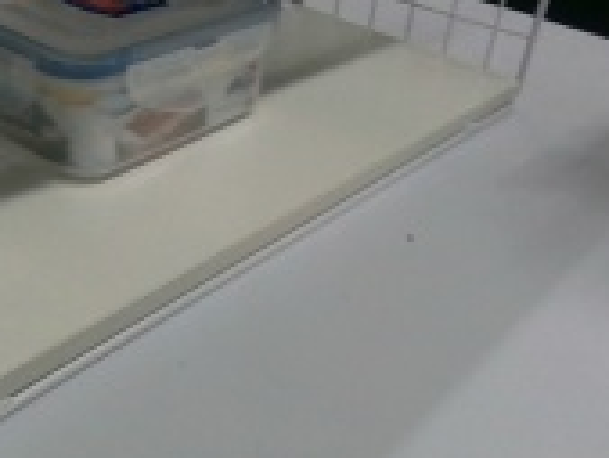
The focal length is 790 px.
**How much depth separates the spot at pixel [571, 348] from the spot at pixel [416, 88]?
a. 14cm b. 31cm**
a

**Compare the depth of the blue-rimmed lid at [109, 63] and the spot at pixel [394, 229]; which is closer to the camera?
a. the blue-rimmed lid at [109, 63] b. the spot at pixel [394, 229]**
a

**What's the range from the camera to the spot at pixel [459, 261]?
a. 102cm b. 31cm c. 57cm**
b

